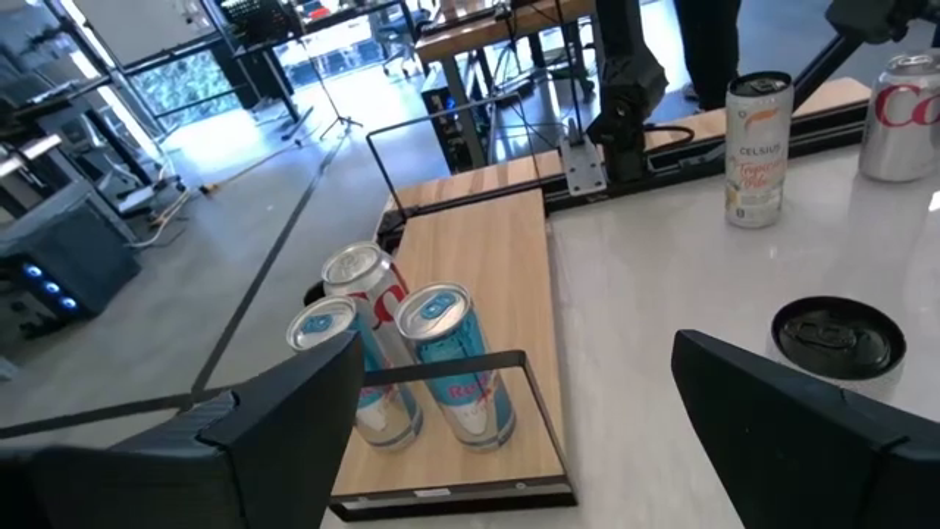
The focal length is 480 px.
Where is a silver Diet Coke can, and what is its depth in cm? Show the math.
Position in the image: (902, 131)
Opposite edges: (899, 56), (899, 181)
Span in pixels = 181 − 56 = 125 px
Actual span ≈ 12.8 cm
Depth = focal length × actual span ÷ span in pixels = 480 × 12.8 ÷ 125 = 49.2 cm
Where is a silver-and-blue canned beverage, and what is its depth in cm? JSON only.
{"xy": [389, 418], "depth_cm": 37.6}
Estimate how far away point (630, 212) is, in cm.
62.3
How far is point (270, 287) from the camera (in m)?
2.385
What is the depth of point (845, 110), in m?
0.622
